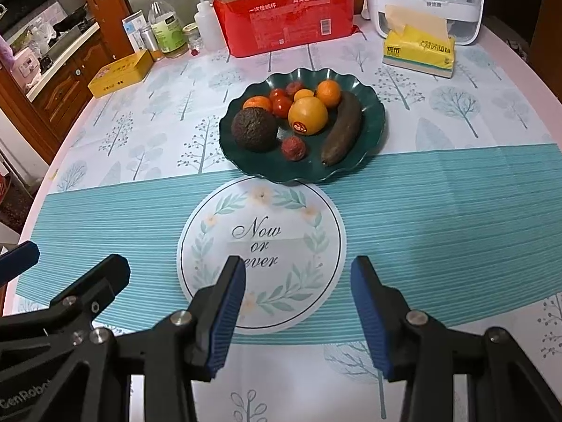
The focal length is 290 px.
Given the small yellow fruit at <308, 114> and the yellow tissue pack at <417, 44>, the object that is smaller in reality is the small yellow fruit.
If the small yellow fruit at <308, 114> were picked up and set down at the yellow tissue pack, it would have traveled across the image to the right.
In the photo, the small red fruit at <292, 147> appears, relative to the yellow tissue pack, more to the left.
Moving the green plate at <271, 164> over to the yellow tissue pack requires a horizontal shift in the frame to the right.
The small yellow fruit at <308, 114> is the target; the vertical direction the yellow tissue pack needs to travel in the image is down.
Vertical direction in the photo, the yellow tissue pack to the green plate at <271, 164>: down.
